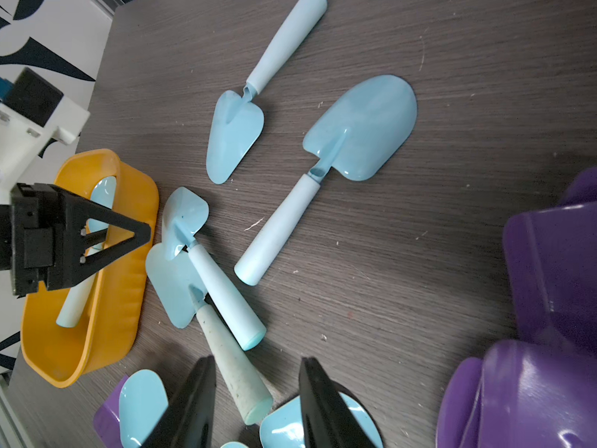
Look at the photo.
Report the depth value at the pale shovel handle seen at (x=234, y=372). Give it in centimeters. 19.1 centimeters.
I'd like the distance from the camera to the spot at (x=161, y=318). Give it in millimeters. 269 millimeters.
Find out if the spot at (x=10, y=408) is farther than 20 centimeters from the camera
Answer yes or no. Yes.
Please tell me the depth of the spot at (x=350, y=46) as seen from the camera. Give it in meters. 0.244 meters.
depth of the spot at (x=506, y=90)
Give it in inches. 7.6 inches.
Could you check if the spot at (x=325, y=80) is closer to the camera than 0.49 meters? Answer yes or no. Yes.
